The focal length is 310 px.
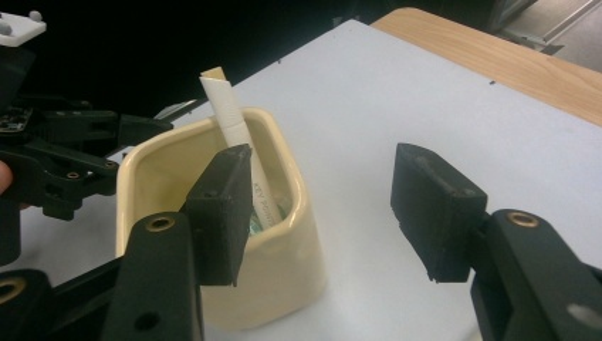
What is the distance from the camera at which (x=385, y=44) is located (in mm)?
369

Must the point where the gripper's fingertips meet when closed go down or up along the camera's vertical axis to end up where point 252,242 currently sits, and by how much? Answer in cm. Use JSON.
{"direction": "down", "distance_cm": 2.1}

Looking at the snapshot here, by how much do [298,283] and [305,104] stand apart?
0.679 feet

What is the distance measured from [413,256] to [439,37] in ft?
1.03

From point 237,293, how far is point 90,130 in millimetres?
178

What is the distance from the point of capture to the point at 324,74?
1.152 ft

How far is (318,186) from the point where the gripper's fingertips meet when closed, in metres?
0.15

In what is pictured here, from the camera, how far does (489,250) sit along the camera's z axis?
0.07 meters

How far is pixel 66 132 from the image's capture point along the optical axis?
221 mm

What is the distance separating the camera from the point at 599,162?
0.23 metres

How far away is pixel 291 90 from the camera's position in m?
0.34

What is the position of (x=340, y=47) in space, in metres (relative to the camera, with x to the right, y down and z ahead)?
(0.048, -0.150, 0.378)

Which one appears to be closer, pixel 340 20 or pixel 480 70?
pixel 480 70

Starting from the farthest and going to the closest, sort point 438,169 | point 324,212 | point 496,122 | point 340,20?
point 340,20, point 496,122, point 324,212, point 438,169

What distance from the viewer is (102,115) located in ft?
0.77

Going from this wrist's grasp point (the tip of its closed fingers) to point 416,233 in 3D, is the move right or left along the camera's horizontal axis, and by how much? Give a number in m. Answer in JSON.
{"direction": "right", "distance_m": 0.025}

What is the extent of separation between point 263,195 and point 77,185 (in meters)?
0.11

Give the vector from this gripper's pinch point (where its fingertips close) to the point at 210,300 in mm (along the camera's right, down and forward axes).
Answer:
(-51, 54, 31)

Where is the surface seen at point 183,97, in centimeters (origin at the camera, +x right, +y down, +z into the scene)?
(-47.3, -29.6, 124.9)

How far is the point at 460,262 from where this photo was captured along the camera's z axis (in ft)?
0.26

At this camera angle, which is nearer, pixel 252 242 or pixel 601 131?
pixel 252 242

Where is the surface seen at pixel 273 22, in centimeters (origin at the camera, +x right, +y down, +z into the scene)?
(-11.2, -60.8, 126.2)

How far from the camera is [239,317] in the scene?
0.17 meters

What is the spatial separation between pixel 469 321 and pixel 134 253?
0.20 metres

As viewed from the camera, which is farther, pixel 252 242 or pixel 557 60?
pixel 557 60

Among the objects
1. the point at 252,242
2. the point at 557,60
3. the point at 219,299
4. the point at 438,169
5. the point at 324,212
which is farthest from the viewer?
the point at 557,60

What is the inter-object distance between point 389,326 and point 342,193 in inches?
3.99
